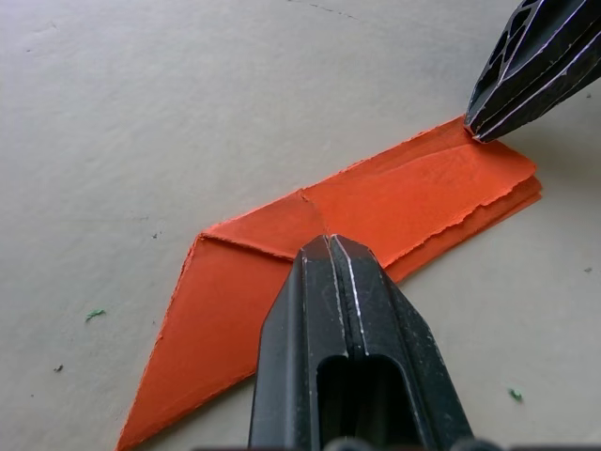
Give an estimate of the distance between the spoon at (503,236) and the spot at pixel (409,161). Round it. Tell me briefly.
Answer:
I don't see any spoon in this image.
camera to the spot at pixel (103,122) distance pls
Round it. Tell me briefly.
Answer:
Roughly 13 centimeters from the viewpoint.
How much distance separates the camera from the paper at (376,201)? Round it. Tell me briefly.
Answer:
12 centimeters from the camera.
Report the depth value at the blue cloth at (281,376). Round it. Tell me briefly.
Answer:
I can't see the blue cloth here.
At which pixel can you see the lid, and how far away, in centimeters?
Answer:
This photo doesn't show any lid.
